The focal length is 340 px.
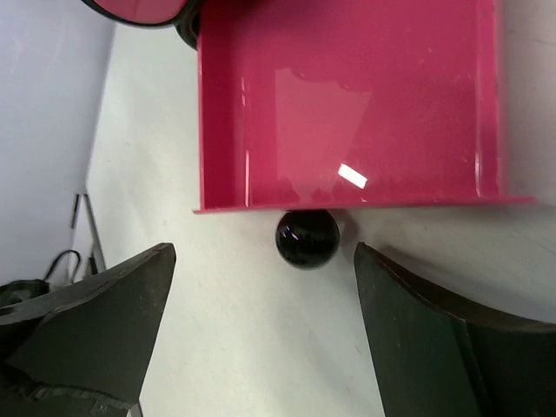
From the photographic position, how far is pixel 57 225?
0.802 meters

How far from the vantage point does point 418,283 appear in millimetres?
98

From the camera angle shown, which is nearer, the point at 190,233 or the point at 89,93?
the point at 190,233

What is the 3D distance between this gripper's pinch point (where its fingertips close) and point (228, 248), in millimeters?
117

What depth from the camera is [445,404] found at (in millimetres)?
73

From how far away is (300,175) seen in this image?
7.54 inches

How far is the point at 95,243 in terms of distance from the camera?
25.07 inches

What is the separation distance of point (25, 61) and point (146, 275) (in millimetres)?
702

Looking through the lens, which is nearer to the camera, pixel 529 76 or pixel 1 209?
pixel 529 76

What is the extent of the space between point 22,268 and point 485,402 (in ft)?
3.295

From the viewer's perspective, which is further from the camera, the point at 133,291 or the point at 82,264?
the point at 82,264

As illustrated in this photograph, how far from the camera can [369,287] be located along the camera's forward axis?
0.415 ft

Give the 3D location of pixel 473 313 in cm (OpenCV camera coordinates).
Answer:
(4.3, 2.2, 7.4)

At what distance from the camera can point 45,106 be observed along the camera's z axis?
0.658 m

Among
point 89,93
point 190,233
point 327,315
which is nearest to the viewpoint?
point 327,315

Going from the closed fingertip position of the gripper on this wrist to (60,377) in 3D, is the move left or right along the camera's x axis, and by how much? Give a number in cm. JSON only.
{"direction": "left", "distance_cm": 4.1}

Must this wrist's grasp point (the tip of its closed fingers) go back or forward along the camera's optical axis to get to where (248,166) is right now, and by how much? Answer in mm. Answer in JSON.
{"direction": "forward", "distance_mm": 76}

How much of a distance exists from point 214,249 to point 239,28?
6.45 inches

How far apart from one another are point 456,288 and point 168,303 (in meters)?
0.293

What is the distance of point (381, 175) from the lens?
0.492 feet

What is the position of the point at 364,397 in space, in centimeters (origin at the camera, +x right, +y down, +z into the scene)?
(4.1, 8.7, 15.9)

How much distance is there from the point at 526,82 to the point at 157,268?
147 mm

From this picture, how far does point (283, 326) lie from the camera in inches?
8.14

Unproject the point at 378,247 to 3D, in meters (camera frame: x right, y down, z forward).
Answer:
(0.046, 0.016, 0.158)

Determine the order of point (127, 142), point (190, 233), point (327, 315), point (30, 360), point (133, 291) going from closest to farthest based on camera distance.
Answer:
point (30, 360) < point (133, 291) < point (327, 315) < point (190, 233) < point (127, 142)

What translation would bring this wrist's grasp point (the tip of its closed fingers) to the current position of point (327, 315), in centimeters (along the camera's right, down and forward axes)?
(3.2, 3.8, 3.1)
